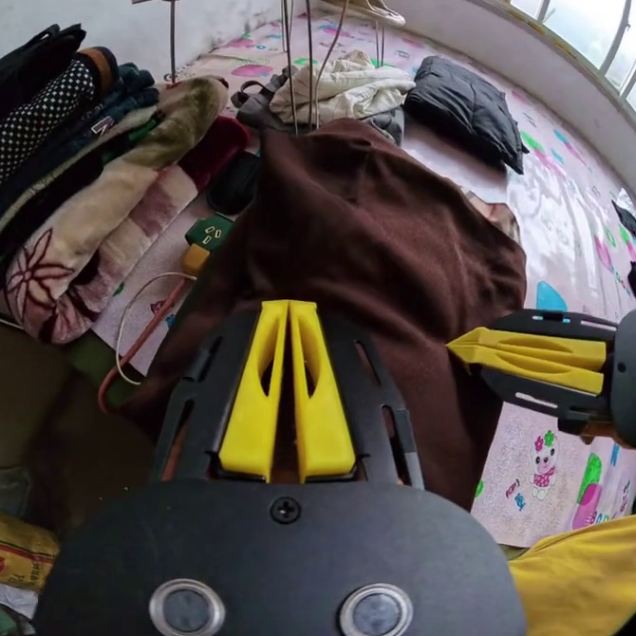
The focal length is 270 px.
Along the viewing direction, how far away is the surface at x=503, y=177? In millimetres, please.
525mm
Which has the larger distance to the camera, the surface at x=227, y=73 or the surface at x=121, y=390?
the surface at x=227, y=73
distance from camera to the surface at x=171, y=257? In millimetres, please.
353mm
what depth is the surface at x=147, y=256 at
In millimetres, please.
348mm
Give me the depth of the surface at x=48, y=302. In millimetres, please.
206mm
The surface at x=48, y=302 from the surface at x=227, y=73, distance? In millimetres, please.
801mm
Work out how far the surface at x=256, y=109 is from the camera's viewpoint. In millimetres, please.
433mm
